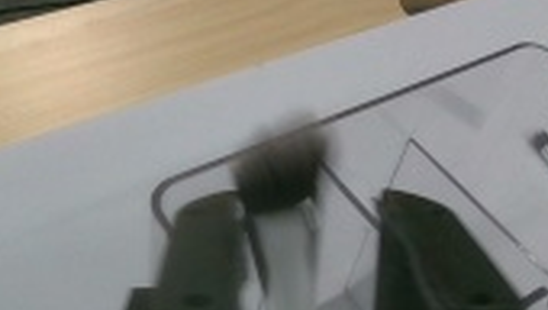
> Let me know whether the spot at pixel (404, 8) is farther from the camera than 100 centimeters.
no
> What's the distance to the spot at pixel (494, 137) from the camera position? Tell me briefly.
Maybe 21.9 centimeters.
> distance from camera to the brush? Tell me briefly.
About 14.7 centimeters from the camera.
